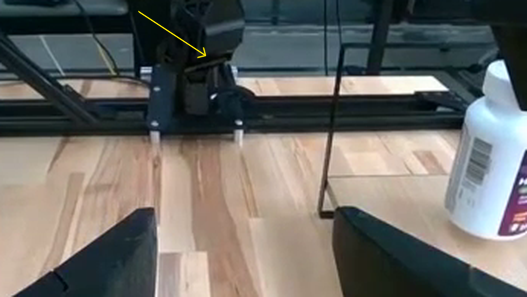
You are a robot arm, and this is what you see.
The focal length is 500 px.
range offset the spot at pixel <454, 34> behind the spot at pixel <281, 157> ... 287.3 cm
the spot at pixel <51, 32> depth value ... 88.9 cm
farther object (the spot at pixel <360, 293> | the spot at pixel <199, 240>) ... the spot at pixel <199, 240>
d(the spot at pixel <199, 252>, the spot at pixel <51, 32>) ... 63.9 cm
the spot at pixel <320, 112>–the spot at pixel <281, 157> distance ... 11.9 cm
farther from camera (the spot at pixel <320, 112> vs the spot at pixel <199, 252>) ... the spot at pixel <320, 112>
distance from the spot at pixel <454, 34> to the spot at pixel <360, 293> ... 369.2 cm
